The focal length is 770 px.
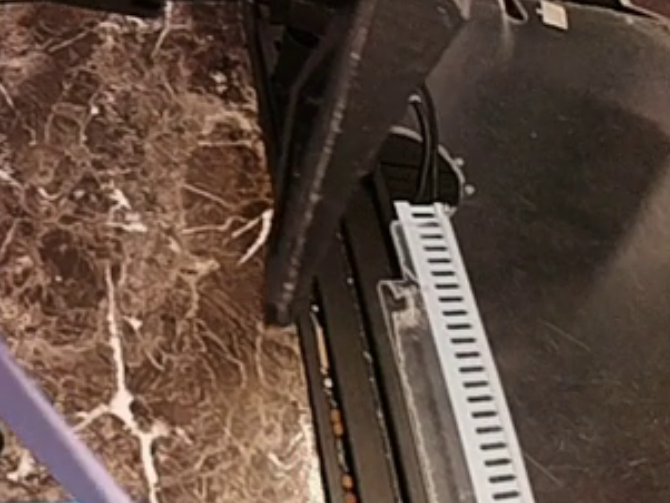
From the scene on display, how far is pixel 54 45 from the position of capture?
24.28 inches

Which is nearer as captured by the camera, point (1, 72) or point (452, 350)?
point (452, 350)

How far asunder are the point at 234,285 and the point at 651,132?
45.7 centimetres

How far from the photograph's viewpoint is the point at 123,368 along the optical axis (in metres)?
0.442

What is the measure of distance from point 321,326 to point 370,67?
0.359 m

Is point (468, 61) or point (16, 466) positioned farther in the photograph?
point (468, 61)

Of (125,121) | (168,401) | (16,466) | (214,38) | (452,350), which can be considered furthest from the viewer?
(214,38)

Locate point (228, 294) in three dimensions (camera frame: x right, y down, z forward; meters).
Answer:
(-0.069, 0.028, 0.489)

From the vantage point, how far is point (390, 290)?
51.3 centimetres

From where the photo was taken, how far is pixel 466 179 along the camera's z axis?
1.973 feet

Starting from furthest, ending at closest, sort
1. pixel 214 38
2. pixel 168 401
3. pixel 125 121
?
pixel 214 38
pixel 125 121
pixel 168 401

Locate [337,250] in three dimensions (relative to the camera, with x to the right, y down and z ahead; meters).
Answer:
(0.001, -0.001, 0.530)

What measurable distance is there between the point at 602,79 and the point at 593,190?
17.9 cm

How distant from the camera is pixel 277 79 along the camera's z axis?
0.603 m

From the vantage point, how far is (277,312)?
161mm

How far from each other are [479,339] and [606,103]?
34.4cm

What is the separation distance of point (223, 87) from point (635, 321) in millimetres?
374

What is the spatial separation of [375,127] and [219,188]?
40.5 centimetres

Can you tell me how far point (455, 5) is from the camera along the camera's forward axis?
0.476 feet

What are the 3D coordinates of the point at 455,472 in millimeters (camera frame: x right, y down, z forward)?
(73, 131, 440)

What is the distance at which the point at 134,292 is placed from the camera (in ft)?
1.561

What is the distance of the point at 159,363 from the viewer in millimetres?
448

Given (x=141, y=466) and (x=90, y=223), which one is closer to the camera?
(x=141, y=466)
